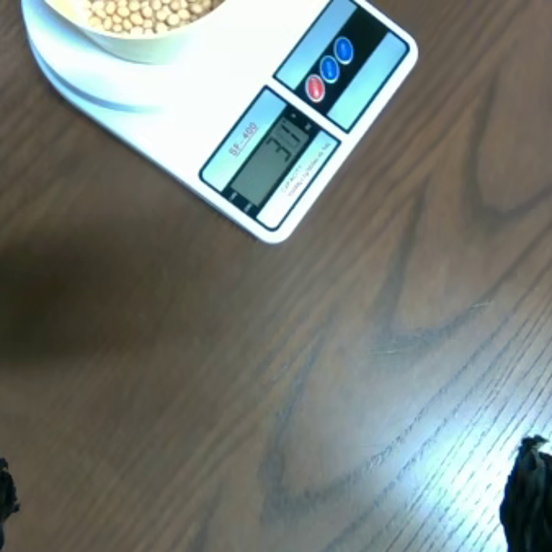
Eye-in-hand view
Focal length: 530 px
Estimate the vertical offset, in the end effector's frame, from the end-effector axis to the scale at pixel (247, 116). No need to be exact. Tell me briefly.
A correction of 30mm up.
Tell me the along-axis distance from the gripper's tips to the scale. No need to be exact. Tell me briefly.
Looks like 248mm.
